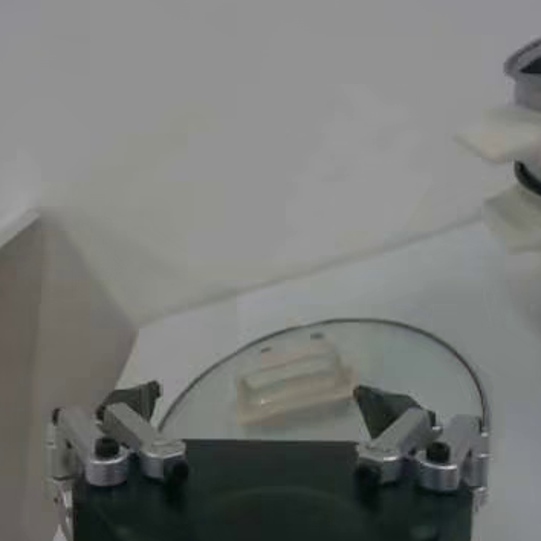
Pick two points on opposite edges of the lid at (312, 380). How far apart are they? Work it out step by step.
Actual span ≈ 26.7 cm
Edges: (194, 380), (477, 380)
Apparent span = 477 - 194 = 283 px
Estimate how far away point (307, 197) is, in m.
0.62
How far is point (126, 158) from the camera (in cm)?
62.0
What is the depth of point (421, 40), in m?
0.55
